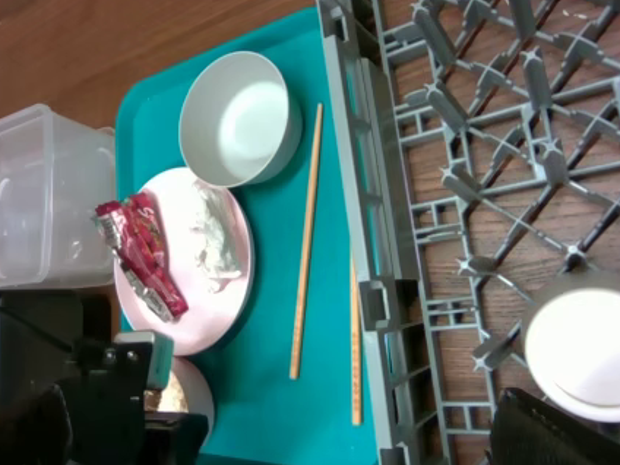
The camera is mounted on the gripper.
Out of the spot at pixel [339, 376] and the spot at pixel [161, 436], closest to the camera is the spot at pixel [161, 436].
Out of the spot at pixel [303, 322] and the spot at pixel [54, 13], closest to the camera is the spot at pixel [303, 322].
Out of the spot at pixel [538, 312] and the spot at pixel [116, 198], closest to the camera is the spot at pixel [538, 312].
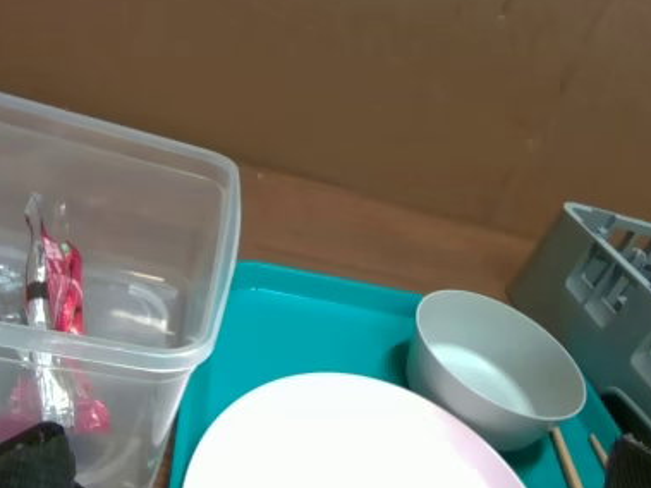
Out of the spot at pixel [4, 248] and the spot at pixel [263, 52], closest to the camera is the spot at pixel [4, 248].
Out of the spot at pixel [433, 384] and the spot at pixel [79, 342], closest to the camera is the spot at pixel [79, 342].
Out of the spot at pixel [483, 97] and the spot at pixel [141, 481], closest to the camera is the spot at pixel [141, 481].
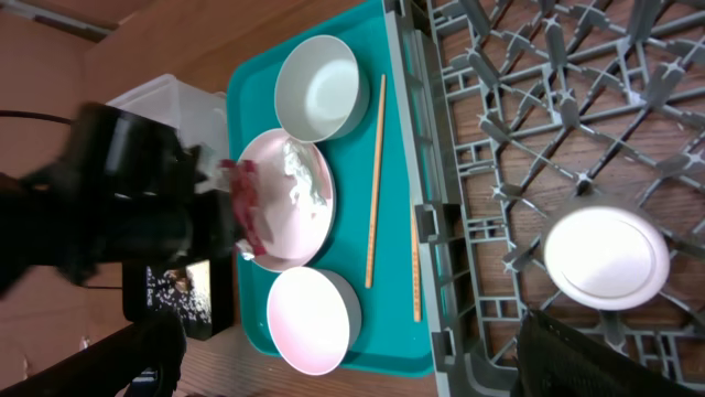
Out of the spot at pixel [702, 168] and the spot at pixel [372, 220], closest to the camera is the spot at pixel [702, 168].
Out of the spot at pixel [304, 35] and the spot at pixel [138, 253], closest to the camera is the spot at pixel [138, 253].
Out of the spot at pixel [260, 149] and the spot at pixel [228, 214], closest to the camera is the spot at pixel [228, 214].
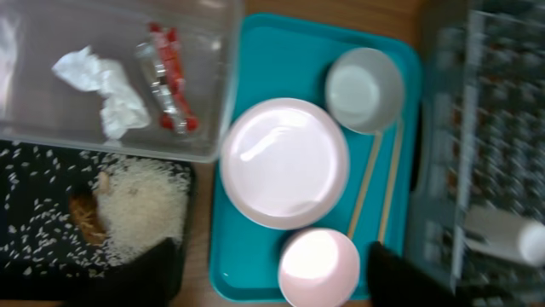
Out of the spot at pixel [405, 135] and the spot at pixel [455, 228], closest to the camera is the spot at pixel [455, 228].
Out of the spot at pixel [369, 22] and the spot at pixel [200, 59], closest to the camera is the spot at pixel [200, 59].
